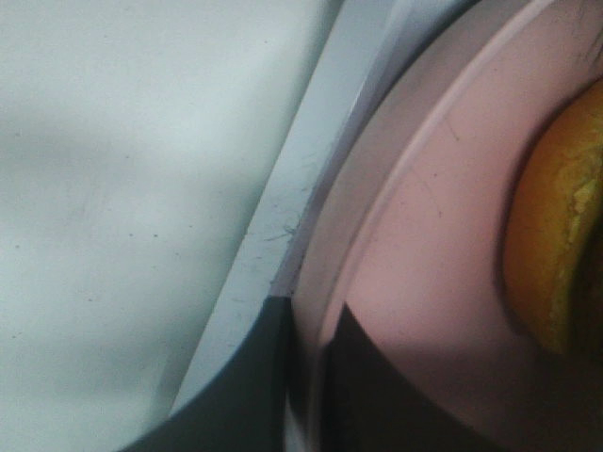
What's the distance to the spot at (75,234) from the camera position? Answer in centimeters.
roughly 17.3 cm
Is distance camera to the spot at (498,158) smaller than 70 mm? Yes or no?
no
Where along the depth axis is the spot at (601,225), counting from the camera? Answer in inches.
roughly 5.0 in
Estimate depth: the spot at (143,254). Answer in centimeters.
roughly 19.0 cm
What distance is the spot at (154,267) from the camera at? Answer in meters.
roughly 0.195 m
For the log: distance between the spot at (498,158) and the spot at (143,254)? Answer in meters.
roughly 0.136 m
